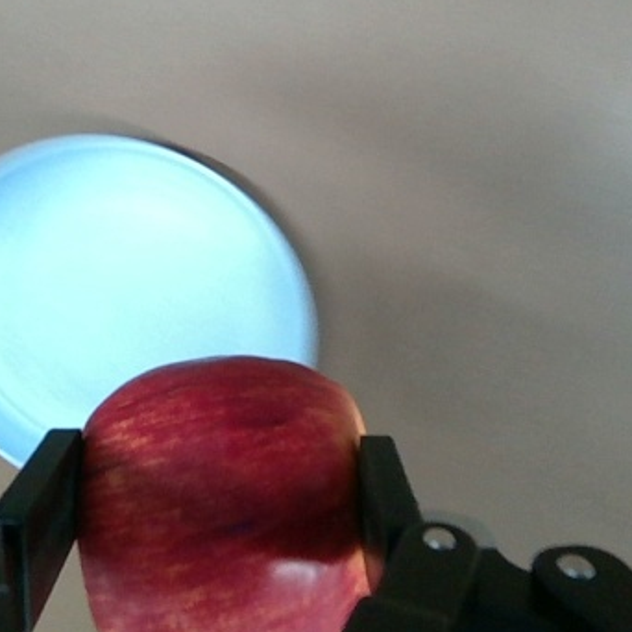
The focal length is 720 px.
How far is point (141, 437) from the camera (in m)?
0.14
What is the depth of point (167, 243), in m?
0.36
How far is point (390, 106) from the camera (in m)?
0.35
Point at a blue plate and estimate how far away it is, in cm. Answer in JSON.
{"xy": [87, 261], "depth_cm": 37.1}
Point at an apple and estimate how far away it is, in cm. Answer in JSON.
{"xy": [218, 527], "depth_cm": 12.8}
